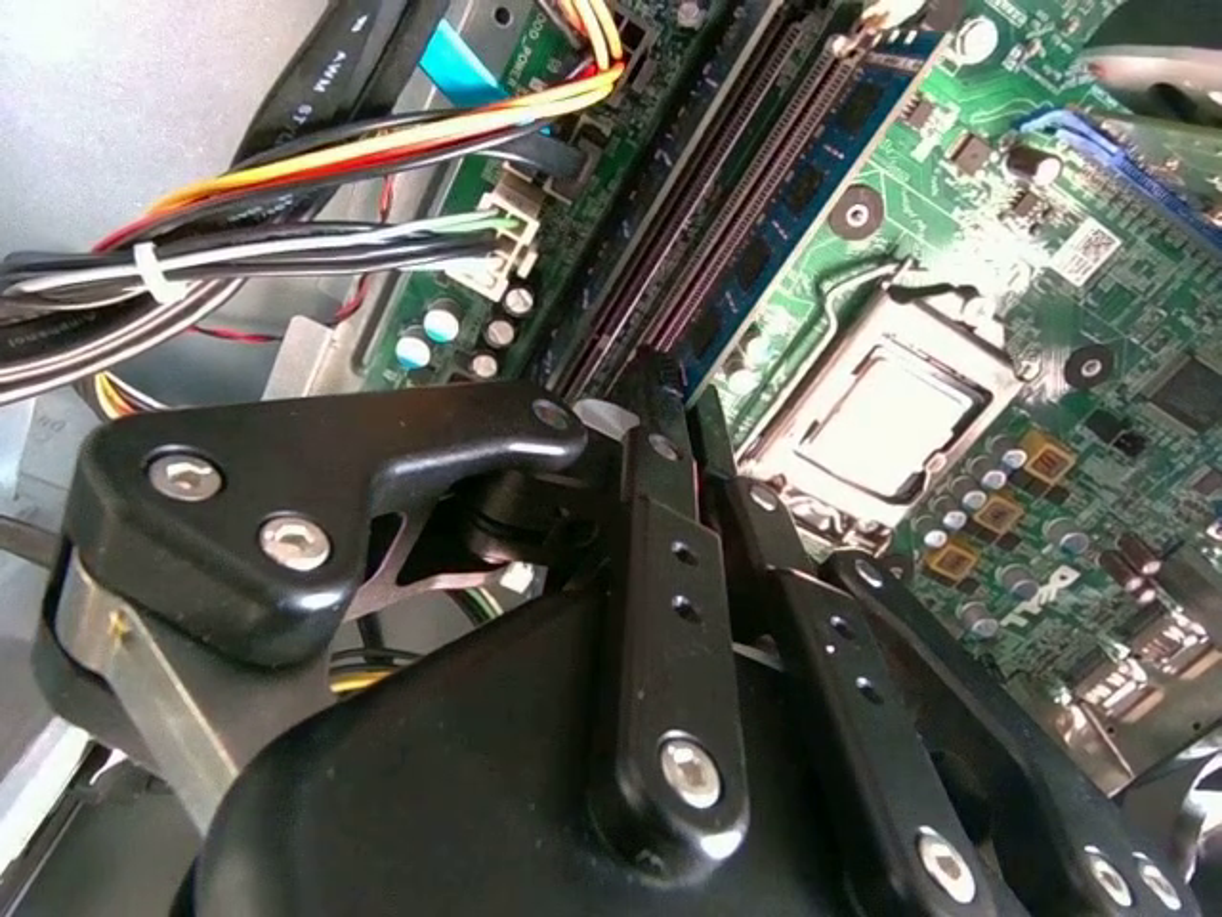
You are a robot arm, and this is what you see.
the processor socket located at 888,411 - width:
5.7 centimetres.
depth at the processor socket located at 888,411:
18.6 centimetres.
